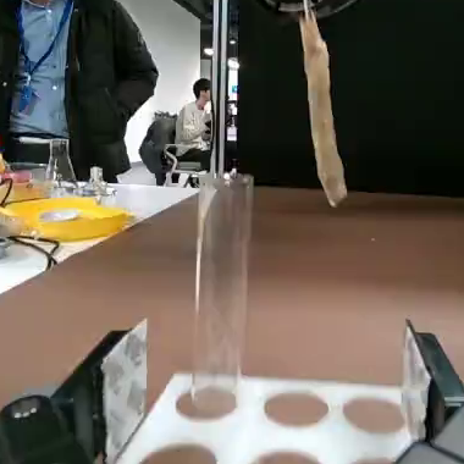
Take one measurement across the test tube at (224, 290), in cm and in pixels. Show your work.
Physical size ≈ 2.0 cm
Edge pixels: (195, 289), (245, 292)
Apparent size = √((245 - 195)² + (292 - 289)²) = 50 px
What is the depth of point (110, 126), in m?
1.330
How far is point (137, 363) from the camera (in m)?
0.143
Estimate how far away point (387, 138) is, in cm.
132.0
